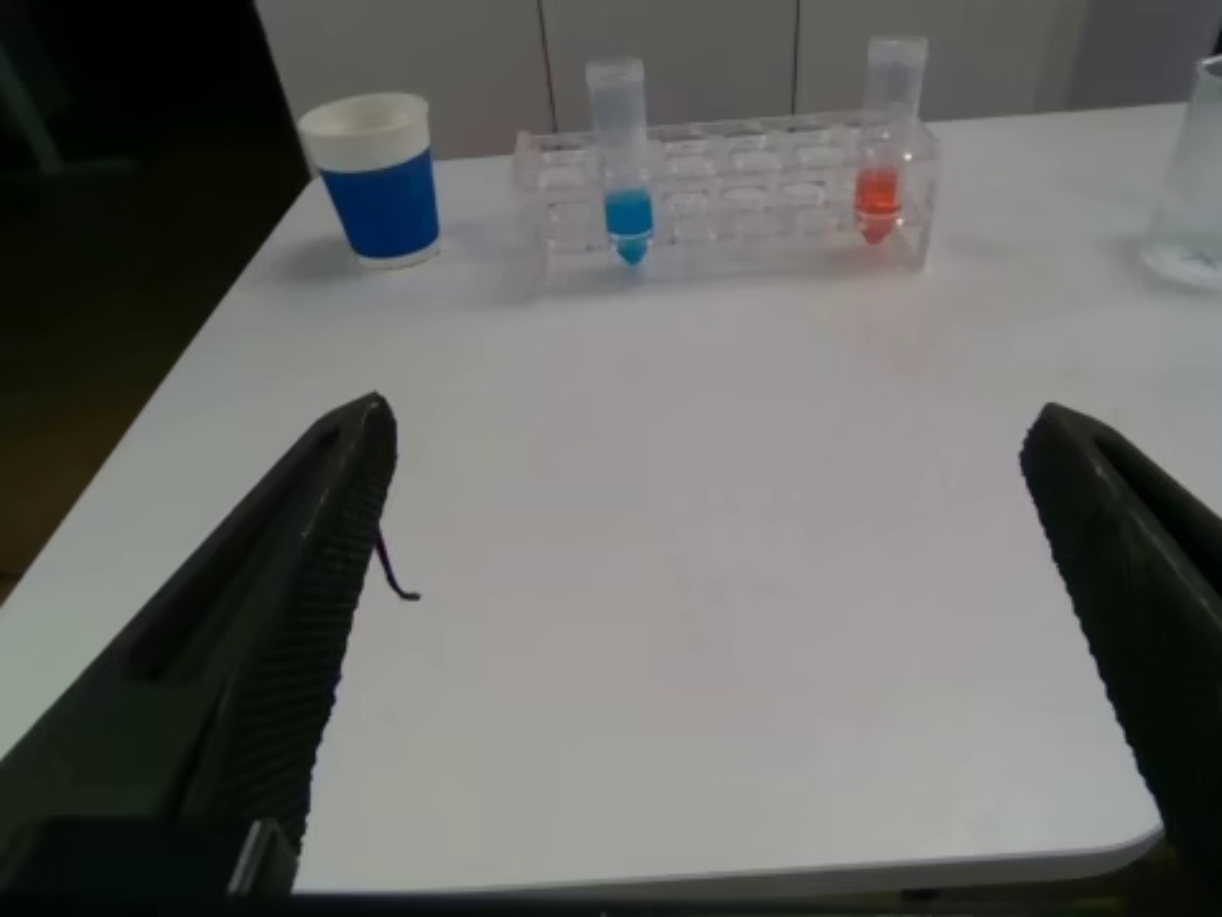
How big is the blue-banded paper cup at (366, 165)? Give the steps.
Physical size ≈ 10.4 cm
Endpoints: (360, 98), (377, 265)
Apparent size = √((377 − 360)² + (265 − 98)²) = 168 px
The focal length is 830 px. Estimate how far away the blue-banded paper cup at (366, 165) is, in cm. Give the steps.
Distance from the camera = focal length × physical size / apparent size = 830 × 10.4 / 168 = 51.4 cm
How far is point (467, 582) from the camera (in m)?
0.324
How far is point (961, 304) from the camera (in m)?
0.451
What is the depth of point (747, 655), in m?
0.290
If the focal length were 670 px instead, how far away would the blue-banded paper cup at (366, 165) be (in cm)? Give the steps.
Distance from the camera = focal length × physical size / apparent size = 670 × 10.4 / 168 = 41.5 cm
